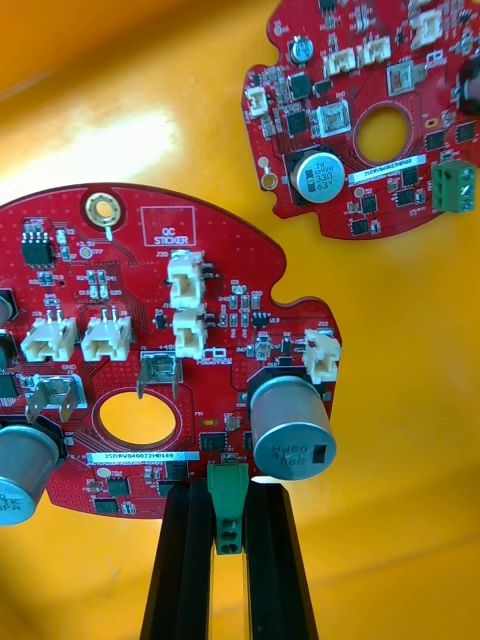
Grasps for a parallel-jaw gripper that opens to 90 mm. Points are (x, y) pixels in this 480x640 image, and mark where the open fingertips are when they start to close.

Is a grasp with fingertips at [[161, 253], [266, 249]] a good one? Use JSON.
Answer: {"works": false, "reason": "misses"}

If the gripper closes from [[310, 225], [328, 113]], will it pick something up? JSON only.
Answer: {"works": true}

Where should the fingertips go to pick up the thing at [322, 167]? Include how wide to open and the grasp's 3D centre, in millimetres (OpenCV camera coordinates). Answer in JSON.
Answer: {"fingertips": [[282, 219], [344, 121]], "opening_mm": 38, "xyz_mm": [28, -48, 137]}

